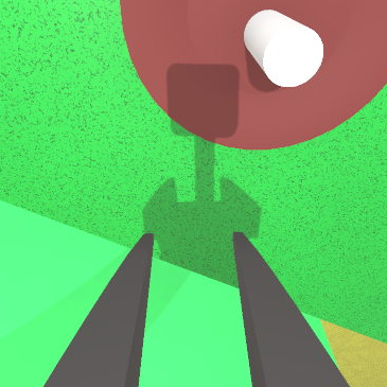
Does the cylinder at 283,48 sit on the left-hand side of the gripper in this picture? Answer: Nope
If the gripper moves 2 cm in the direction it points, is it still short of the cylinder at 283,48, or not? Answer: Yep
